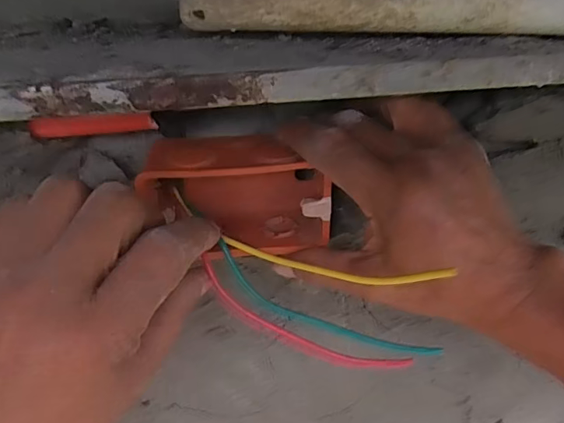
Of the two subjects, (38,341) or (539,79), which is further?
(539,79)

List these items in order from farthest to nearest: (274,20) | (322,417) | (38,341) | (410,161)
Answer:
(322,417) > (274,20) > (410,161) > (38,341)

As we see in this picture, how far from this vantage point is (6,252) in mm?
203

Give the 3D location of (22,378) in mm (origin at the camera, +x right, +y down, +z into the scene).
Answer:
(-98, 64, 188)

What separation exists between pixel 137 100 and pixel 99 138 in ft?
0.355

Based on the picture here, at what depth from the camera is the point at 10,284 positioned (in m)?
0.192

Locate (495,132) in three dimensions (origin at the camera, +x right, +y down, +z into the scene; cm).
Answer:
(13.2, -4.9, 29.1)

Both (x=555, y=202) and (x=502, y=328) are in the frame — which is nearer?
(x=502, y=328)

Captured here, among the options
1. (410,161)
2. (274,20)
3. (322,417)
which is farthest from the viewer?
(322,417)

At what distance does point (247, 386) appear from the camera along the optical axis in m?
0.359

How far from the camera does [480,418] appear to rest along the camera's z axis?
0.420 metres

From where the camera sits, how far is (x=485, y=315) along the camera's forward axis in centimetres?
24.4

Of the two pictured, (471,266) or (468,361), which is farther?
(468,361)

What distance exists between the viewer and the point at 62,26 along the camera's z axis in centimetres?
31.0

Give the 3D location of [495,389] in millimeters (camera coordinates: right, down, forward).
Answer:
(185, 154, 401)

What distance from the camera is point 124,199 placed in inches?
8.10

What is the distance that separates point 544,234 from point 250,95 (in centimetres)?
23.3

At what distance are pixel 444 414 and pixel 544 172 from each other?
233mm

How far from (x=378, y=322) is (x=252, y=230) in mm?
130

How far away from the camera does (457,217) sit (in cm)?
23.7

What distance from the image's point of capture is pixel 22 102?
22.6cm

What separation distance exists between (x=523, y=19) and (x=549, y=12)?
0.013 metres

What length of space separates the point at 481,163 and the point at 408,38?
81 mm
